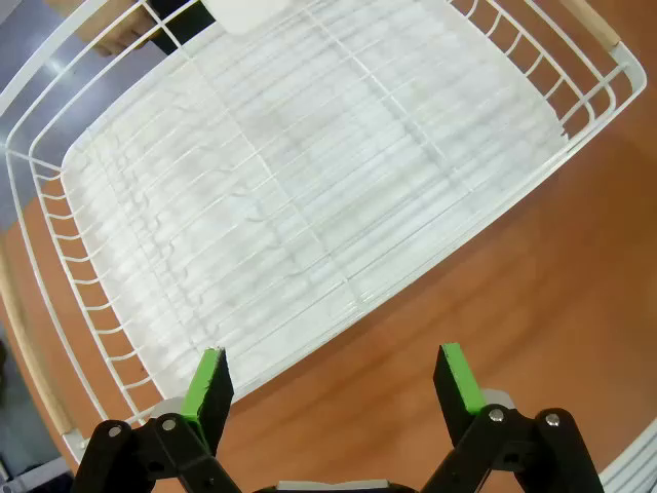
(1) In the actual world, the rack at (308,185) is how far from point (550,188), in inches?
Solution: 8.2 inches
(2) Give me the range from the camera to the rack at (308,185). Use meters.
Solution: 0.300 meters
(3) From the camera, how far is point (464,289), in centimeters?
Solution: 27.7 centimeters
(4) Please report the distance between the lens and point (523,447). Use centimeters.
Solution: 8.6 centimeters
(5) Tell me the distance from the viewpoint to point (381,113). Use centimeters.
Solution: 29.9 centimeters
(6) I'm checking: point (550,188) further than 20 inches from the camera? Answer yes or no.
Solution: no
